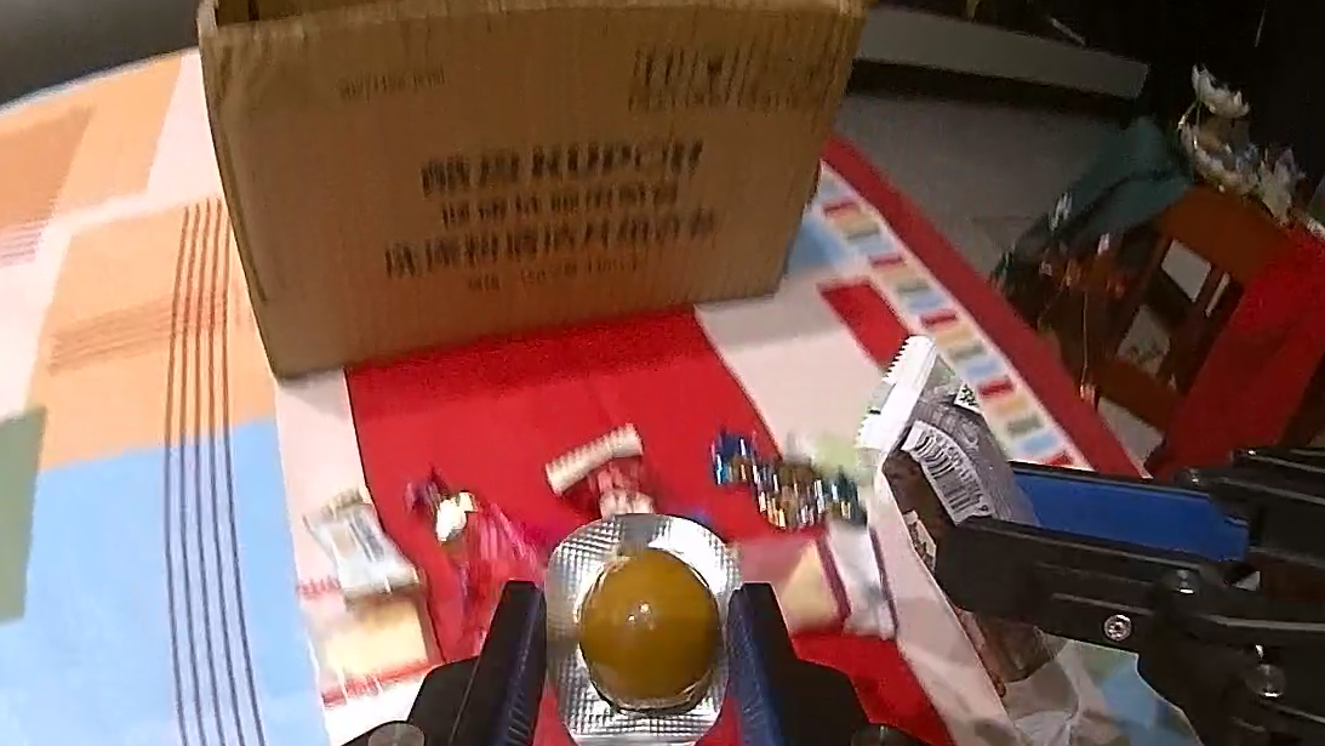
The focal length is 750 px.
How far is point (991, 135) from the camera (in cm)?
238.5
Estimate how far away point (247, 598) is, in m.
0.221
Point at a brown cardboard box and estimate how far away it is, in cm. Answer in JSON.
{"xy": [473, 119], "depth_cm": 22.2}
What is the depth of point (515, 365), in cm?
30.5
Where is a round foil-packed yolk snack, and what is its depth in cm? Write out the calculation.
Pixel: (647, 622)
Edges: (649, 548), (649, 707)
Apparent size = 707 - 548 = 159 px
Real size ≈ 2.7 cm
Distance = focal length * real size / apparent size = 750 * 2.7 / 159 = 12.7 cm
